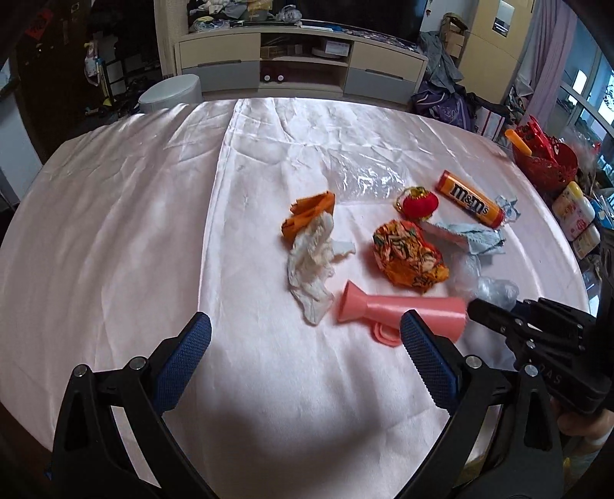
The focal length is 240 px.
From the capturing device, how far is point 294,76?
4.055 ft

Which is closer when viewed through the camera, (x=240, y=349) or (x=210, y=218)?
(x=240, y=349)

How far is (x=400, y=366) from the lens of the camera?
146 millimetres

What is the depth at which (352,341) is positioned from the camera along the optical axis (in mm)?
154

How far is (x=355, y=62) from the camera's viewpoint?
103.7 cm

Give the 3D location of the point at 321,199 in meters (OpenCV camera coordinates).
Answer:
(0.009, -0.034, 0.168)

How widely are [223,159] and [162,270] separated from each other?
142 millimetres

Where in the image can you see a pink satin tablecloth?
(134,230)

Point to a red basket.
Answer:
(545, 161)

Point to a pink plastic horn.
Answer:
[400, 309]

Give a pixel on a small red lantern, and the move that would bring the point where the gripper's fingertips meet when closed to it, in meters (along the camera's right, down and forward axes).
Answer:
(420, 203), offset (0.109, -0.077, 0.077)

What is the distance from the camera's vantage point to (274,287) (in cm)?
16.9

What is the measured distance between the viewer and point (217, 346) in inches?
5.47

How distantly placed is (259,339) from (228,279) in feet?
0.164

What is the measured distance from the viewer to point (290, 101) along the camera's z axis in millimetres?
348

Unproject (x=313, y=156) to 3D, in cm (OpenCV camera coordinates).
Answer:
(0.7, -10.5, 26.1)

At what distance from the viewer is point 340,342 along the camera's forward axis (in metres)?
0.153

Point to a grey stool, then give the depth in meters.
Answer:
(170,92), 0.758 meters

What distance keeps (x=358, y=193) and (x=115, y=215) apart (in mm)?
255

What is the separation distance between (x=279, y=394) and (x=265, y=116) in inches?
13.47

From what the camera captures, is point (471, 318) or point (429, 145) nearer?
point (471, 318)

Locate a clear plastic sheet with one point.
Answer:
(364, 176)

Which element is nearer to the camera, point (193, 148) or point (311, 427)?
point (311, 427)
